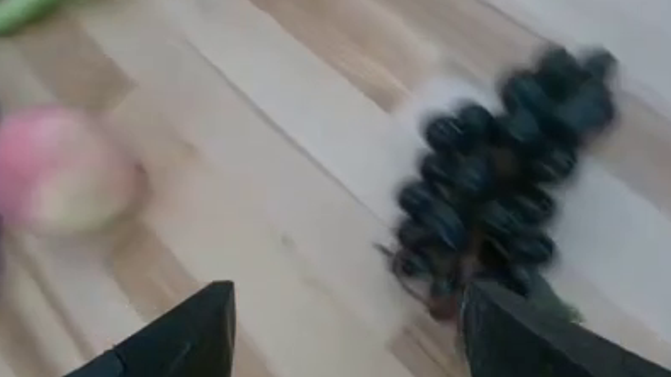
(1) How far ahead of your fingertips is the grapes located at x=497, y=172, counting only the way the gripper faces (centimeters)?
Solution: 12.9 cm
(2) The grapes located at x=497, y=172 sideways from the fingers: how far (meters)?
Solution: Right 0.071 m
